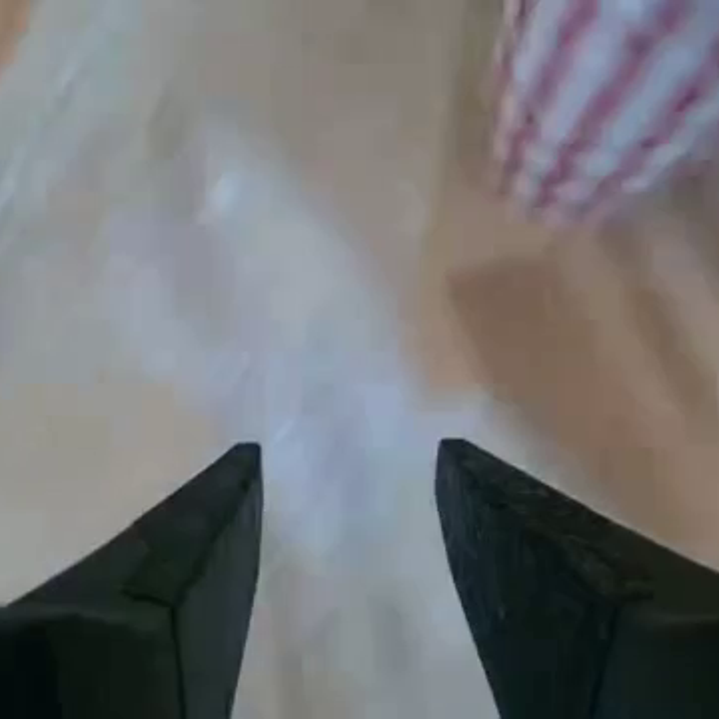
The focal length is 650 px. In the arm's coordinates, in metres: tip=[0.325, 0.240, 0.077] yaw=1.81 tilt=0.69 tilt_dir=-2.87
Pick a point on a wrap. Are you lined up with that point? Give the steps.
Wrap: at (264, 300)
Going straight down, the gripper lands at: (342, 520)
Gap right in the image ≈ -0.025 m
Gap up in the image ≈ 0.071 m
Image right, in the arm's axes = (cos(yaw), sin(yaw)) = (cos(1.81), sin(1.81)) = (-0.237, 0.972)
Image up, in the arm's axes = (-sin(yaw), cos(yaw)) = (-0.972, -0.237)
Move = gap right · image right + gap up · image up = -0.025 · (-0.237, 0.972) + 0.071 · (-0.972, -0.237) = (-0.063, -0.041) m
Target = tip + move = (0.325, 0.240) + (-0.063, -0.041) = (0.262, 0.199) m
Distance to move = √((-0.063)² + (-0.041)²) = 0.075 m
Lined up (within 0.02 m)? 0.075 ≥ 0.02, so no
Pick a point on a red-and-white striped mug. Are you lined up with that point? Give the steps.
Red-and-white striped mug: at (662, 80)
Going straight down, the gripper lands at: (342, 520)
Gap right in the image ≈ 0.077 m
Gap up in the image ≈ 0.099 m
Image right, in the arm's axes = (cos(yaw), sin(yaw)) = (cos(1.81), sin(1.81)) = (-0.237, 0.972)
Image up, in the arm's axes = (-sin(yaw), cos(yaw)) = (-0.972, -0.237)
Move = gap right · image right + gap up · image up = 0.077 · (-0.237, 0.972) + 0.099 · (-0.972, -0.237) = (-0.114, 0.051) m
Target = tip + move = (0.325, 0.240) + (-0.114, 0.051) = (0.211, 0.291) m
Distance to move = √((-0.114)² + 0.051²) = 0.125 m
Lined up (within 0.02 m)? 0.125 ≥ 0.02, so no
